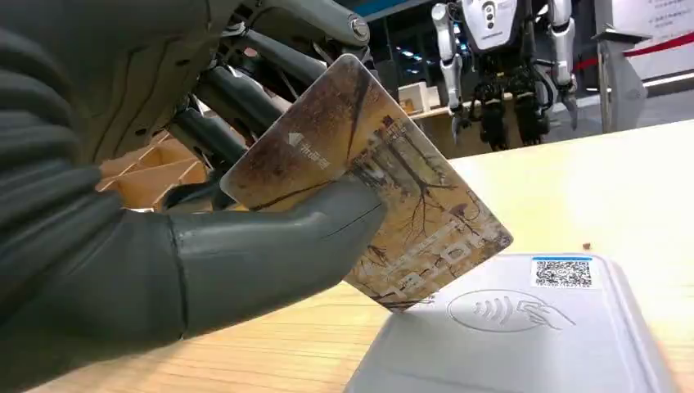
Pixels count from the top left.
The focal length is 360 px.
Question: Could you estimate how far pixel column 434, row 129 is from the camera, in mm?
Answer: The depth is 2552 mm.

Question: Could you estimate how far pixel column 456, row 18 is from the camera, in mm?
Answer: The depth is 1965 mm.

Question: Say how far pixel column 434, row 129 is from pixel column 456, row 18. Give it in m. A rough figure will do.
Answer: Somewhere around 0.78 m.

